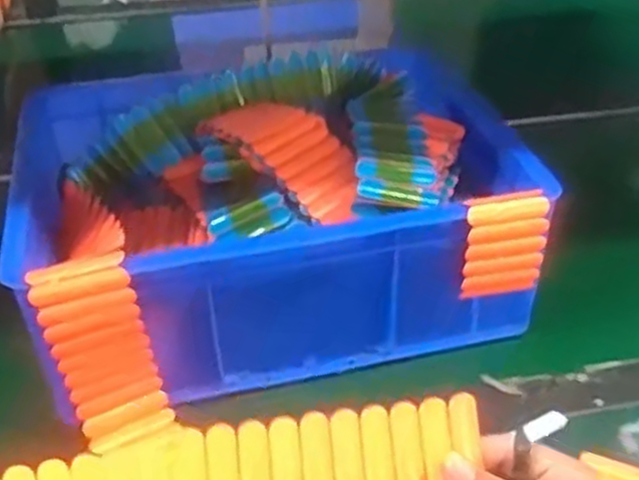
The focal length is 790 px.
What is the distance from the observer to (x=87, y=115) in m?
0.767

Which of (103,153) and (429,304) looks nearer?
(429,304)

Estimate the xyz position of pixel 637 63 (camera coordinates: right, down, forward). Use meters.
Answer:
(0.794, -0.440, 1.950)

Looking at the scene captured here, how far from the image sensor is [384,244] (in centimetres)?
58.1

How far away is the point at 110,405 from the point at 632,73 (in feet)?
5.720

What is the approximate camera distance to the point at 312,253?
1.898 feet

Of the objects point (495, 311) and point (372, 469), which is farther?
point (495, 311)

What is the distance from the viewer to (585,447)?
57.0cm

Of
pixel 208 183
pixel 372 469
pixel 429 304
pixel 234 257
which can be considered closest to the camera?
pixel 372 469

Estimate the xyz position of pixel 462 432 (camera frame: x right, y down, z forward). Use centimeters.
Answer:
(7.5, 10.0, 41.1)

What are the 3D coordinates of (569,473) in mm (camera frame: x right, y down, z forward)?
(129, 121, 406)

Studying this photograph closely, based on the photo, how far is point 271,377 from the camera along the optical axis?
64.3cm

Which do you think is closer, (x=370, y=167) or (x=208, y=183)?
(x=370, y=167)

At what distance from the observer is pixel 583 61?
2065 millimetres

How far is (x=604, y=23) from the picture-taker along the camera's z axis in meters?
2.008

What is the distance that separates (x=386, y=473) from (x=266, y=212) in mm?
279

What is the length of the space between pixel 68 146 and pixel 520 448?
1.721 ft

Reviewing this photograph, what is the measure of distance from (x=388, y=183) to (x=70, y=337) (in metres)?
0.257

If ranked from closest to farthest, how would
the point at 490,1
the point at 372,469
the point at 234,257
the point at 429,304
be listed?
the point at 372,469
the point at 234,257
the point at 429,304
the point at 490,1

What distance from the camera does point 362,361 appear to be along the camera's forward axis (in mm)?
655

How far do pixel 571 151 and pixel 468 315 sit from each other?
4.521 ft

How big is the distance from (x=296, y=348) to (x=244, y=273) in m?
0.093

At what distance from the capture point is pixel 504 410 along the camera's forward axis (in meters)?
0.600
